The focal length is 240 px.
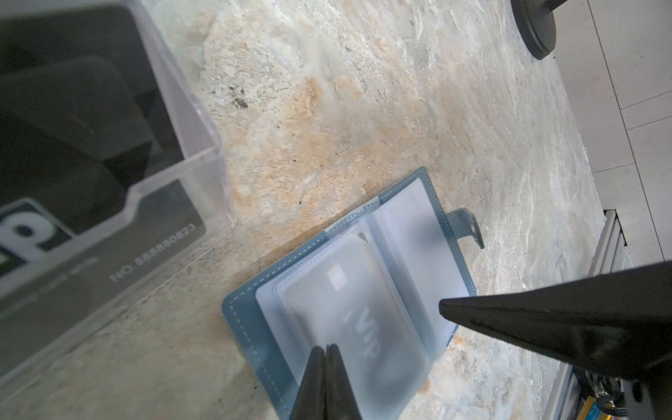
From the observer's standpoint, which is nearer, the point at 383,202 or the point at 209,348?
the point at 209,348

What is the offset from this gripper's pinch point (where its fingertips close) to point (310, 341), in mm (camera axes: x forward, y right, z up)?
(12, -5, 1)

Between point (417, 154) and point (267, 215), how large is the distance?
128 mm

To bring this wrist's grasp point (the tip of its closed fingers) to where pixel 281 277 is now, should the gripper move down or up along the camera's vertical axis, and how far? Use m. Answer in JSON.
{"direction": "up", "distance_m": 0.029}

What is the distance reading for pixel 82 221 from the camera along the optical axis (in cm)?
6.1

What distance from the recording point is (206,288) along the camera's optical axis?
96 mm

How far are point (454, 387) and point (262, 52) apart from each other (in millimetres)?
235

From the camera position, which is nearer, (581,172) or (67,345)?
(67,345)

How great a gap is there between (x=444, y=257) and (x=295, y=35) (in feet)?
0.539

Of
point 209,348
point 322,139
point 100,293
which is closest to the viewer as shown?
point 100,293

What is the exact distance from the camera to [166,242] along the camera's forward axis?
0.262 ft

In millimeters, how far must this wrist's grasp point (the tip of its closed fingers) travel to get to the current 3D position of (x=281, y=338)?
19

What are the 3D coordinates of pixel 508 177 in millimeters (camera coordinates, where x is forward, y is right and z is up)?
(256, 202, 47)

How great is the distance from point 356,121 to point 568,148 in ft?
1.479

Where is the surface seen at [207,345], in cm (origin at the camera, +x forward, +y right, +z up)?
(9.4, -4.6, -4.5)

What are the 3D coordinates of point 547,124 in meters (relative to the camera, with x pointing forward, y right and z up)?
(0.348, 0.333, 0.138)

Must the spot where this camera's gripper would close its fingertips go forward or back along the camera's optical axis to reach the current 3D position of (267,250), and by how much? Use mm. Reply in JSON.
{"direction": "forward", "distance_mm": 17}

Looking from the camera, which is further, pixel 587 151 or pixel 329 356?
pixel 587 151

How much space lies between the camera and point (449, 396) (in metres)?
0.162

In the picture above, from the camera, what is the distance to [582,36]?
1.406ft

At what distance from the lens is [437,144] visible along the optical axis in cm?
19.6

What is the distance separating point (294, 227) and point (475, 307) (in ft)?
0.300

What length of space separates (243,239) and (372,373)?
9.0 cm

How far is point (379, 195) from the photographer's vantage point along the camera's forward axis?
14.3cm

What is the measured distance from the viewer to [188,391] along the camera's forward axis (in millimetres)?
89

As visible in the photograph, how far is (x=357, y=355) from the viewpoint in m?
0.117

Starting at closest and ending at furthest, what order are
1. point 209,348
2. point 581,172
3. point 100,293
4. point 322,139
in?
point 100,293, point 209,348, point 322,139, point 581,172
